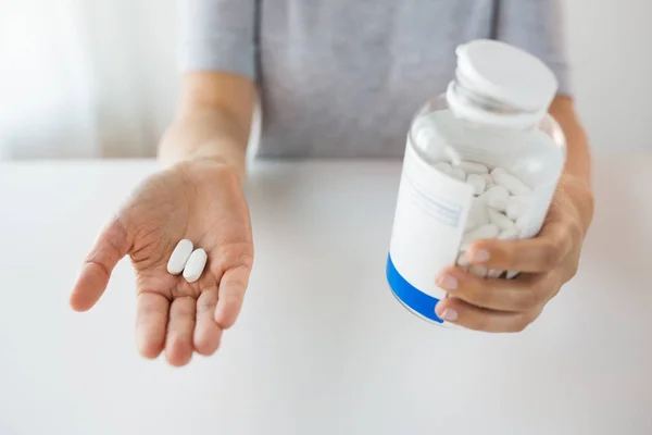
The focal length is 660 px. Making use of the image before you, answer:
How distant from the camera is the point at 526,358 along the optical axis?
564 millimetres

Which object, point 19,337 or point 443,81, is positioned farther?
point 443,81

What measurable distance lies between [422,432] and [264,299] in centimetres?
18

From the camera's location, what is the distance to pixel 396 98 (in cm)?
81

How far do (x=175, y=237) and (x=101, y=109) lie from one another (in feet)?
1.94

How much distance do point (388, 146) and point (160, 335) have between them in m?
0.47

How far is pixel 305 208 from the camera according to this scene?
0.70 metres

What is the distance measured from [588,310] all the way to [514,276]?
16cm

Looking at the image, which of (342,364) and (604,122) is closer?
(342,364)

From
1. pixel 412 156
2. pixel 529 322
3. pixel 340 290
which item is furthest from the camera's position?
pixel 340 290

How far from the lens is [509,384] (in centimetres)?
54

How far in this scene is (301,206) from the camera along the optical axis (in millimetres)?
703

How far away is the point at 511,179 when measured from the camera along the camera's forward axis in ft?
1.48

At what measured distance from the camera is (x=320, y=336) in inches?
22.5

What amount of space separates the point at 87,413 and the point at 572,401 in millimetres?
383

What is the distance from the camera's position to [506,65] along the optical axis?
0.41 m

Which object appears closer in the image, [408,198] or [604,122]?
[408,198]

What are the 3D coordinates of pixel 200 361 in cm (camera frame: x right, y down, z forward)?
(-10, 12, 55)

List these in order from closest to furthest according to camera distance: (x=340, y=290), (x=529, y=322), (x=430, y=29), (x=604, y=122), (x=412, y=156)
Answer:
1. (x=412, y=156)
2. (x=529, y=322)
3. (x=340, y=290)
4. (x=430, y=29)
5. (x=604, y=122)

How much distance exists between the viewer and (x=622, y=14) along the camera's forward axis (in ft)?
3.30

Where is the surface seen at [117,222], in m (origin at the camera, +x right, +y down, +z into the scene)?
(-0.16, 0.00, 0.50)

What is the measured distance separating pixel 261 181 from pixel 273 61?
0.50ft

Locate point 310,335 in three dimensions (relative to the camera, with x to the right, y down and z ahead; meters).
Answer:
(-0.01, 0.10, 0.57)
